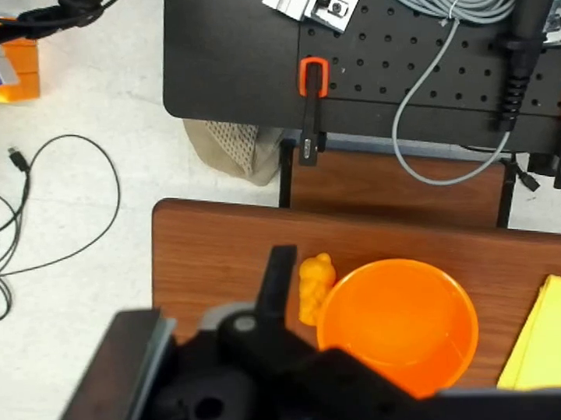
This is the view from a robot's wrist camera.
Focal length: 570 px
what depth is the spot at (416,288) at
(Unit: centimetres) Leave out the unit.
60.5
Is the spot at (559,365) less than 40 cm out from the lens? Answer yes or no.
No
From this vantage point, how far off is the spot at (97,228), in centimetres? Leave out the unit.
160.2
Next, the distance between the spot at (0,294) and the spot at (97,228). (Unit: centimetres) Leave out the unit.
35.5
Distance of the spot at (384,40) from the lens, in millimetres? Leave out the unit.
571
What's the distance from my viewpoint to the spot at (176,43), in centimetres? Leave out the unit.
62.1
